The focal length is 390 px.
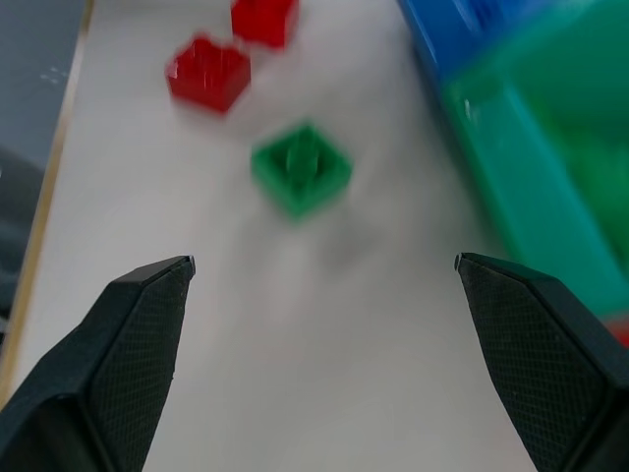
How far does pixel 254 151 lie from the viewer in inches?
7.50

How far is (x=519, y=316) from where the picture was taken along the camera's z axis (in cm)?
7.6

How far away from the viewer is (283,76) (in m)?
0.246

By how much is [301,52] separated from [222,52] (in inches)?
2.67

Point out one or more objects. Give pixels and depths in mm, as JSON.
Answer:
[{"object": "green block", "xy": [301, 168], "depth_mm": 189}]

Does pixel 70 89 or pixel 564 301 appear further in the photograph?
pixel 70 89

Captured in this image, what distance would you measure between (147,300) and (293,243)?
11.4cm

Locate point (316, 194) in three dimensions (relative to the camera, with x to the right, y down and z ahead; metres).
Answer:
(0.004, -0.020, 0.186)

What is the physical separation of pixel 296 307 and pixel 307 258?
2.4 centimetres

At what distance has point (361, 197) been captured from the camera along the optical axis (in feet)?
0.652

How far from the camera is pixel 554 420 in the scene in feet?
0.217

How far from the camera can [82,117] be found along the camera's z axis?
0.213 meters

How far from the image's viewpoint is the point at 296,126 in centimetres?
22.2

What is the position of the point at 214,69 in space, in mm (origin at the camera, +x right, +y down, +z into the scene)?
(-50, -89, 205)

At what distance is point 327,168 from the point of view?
0.633ft

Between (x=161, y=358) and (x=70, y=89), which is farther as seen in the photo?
(x=70, y=89)

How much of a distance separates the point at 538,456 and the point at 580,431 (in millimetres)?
13

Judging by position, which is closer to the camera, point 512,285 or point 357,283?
point 512,285
